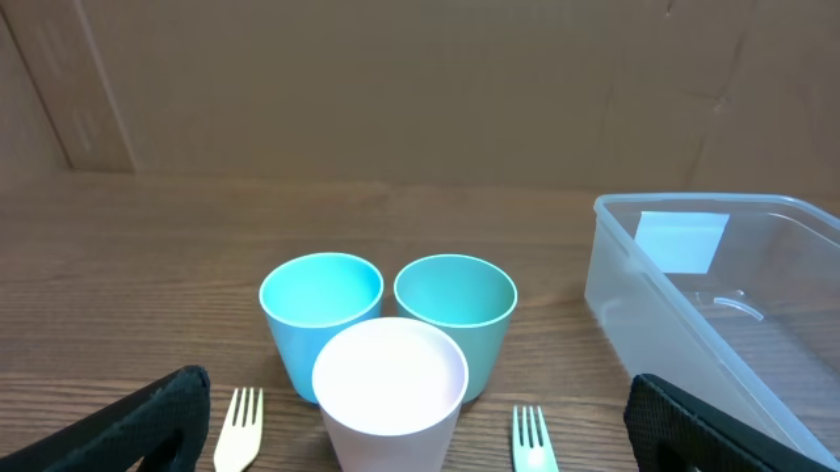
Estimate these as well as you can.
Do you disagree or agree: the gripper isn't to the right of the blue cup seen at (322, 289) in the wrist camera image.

disagree

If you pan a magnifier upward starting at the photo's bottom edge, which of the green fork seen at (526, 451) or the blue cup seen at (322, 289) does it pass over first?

the green fork

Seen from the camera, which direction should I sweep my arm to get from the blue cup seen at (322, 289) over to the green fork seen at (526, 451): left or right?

right

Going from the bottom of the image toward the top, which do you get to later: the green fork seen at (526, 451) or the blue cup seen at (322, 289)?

the blue cup

